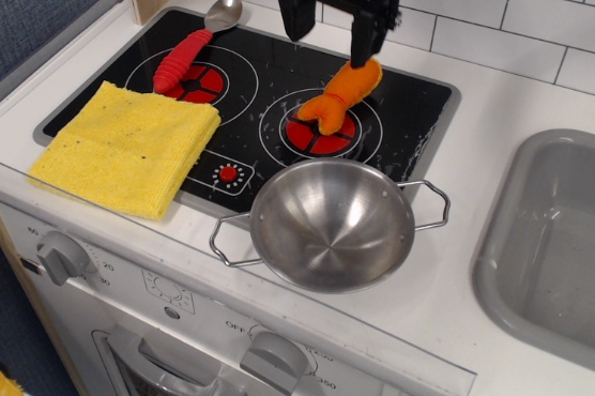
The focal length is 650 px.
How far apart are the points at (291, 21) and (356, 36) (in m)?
0.058
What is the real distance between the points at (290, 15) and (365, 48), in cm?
6.4
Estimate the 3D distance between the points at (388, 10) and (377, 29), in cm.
1.6
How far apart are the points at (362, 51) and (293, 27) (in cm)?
6.0
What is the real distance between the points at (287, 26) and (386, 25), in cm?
8.3
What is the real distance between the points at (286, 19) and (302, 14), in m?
0.013
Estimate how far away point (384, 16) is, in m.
0.427
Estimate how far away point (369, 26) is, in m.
0.427
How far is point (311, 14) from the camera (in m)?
0.491
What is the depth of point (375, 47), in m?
0.467
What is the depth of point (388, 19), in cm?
42.6
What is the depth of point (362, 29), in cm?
43.3
